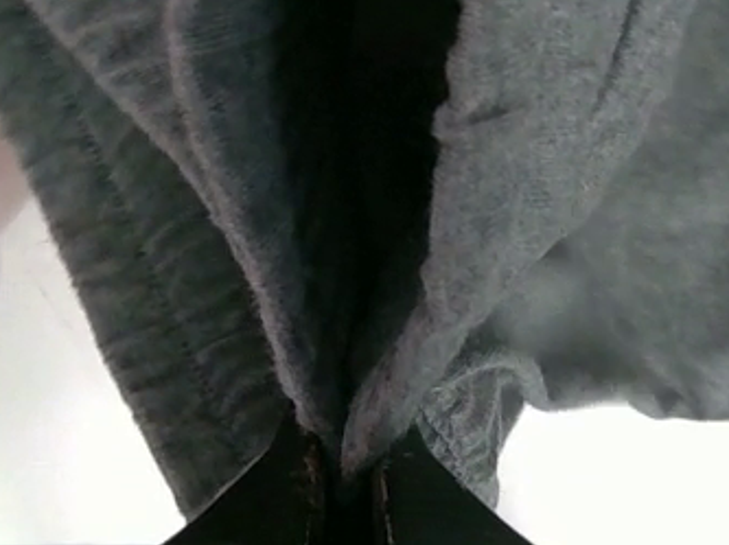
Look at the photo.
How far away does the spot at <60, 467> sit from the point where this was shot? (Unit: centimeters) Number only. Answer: 38.1
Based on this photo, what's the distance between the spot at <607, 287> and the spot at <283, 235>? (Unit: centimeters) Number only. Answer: 18.5
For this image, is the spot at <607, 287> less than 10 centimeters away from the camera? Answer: no
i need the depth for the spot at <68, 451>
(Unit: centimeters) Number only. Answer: 37.6
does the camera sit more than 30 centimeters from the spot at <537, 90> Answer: no
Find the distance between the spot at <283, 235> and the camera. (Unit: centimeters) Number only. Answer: 12.2
